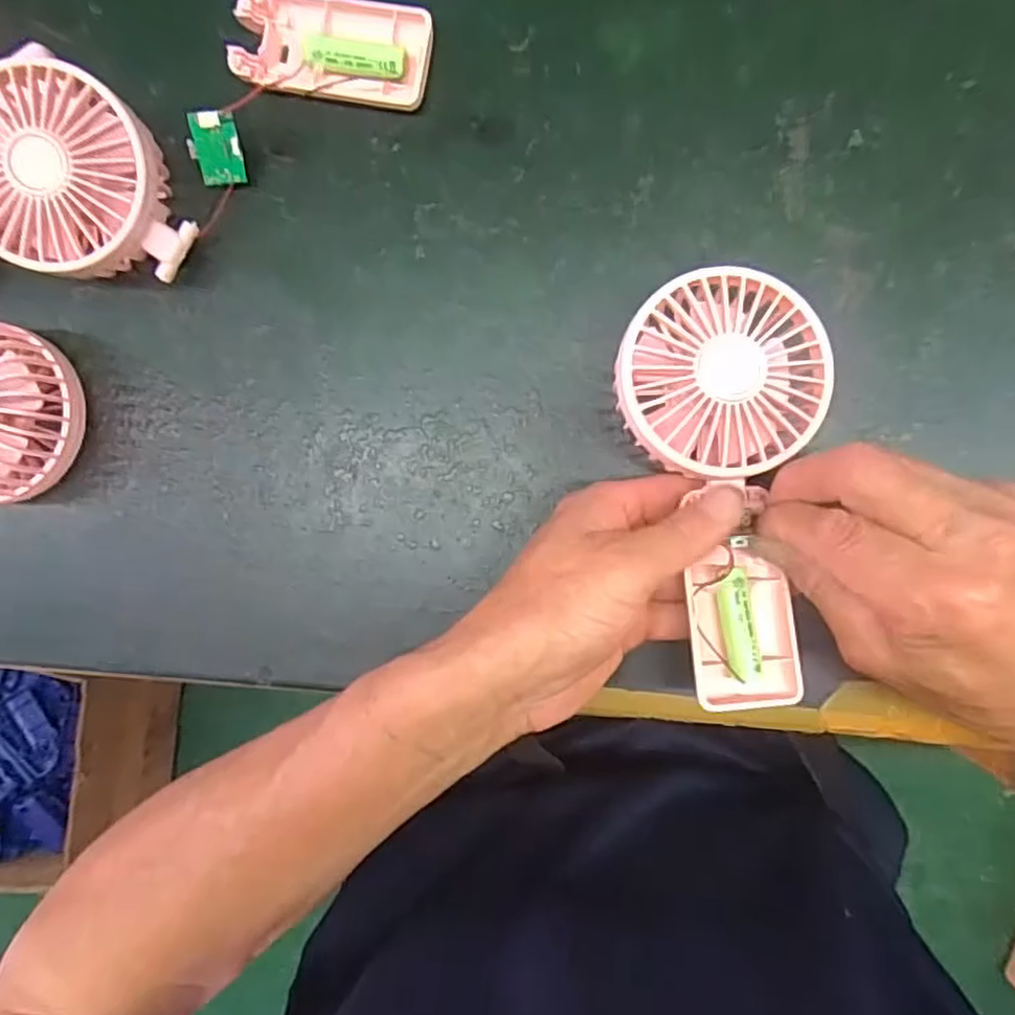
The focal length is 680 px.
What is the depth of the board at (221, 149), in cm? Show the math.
Endpoints: (208, 110), (222, 187)
Physical span ≈ 3.8 cm
Span in the image = √((222 − 208)² + (187 − 110)²) = 78 px
Distance from the camera = focal length × physical span / span in the image = 680 × 3.8 / 78 = 33.1 cm
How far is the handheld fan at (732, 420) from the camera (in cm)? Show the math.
Endpoints: (724, 265), (724, 711)
Physical span ≈ 19.2 cm
Span in the image = 711 − 265 = 446 px
Distance from the camera = focal length × physical span / span in the image = 680 × 19.2 / 446 = 29.3 cm
